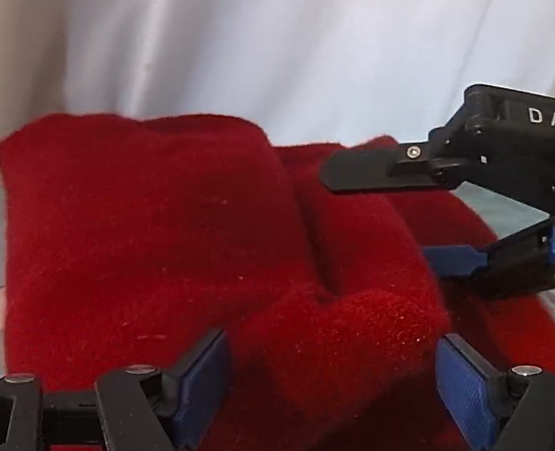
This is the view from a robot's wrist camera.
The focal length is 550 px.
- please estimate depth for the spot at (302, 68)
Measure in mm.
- 452 millimetres
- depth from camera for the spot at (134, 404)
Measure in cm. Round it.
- 9 centimetres
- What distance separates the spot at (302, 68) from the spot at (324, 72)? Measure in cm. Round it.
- 2 centimetres
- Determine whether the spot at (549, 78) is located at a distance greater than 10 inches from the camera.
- yes
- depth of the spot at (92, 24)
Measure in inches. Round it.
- 14 inches
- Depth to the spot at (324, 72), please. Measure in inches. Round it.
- 18 inches
